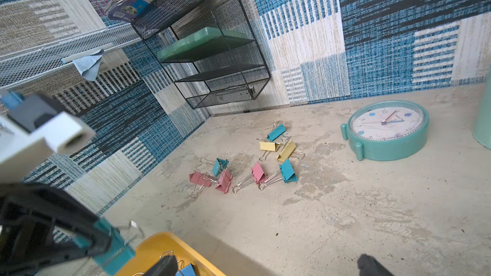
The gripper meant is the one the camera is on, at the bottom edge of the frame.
1. how far left or right do the fingers have to go to be in line with the pink clip near (225,178)
In cm, please.
9.9 centimeters left
2. left/right distance from the fingertips to the round teal clock
In cm, please.
20.3 centimeters right
3. Determine if the teal clip near (280,129) is positioned left of the end effector.
No
4. What's the distance from my viewpoint to the teal clip near (280,129) (cm)?
52.1 centimeters
